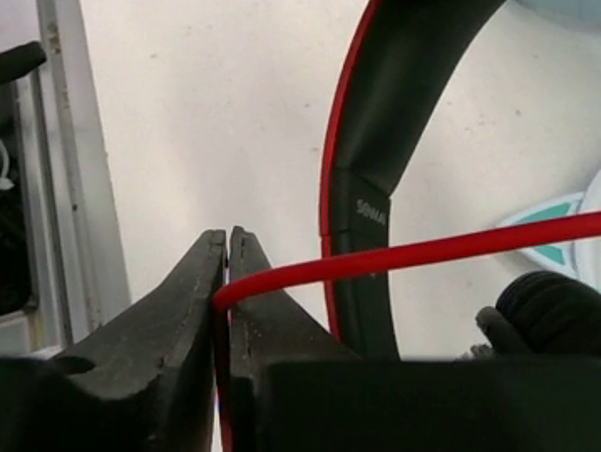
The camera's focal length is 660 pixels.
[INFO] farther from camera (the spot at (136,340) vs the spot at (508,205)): The spot at (508,205)
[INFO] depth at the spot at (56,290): 39.9cm
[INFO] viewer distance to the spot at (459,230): 39.5cm
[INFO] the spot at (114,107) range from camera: 44.5cm
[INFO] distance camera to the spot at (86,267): 41.4cm
